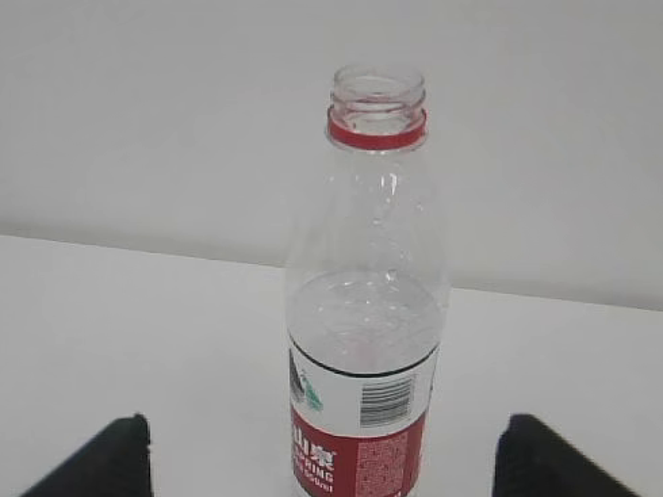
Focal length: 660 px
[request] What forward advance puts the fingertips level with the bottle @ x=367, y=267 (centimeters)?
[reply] 11.5 centimeters along the approach axis.
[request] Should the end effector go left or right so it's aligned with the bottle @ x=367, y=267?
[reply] The answer is right.
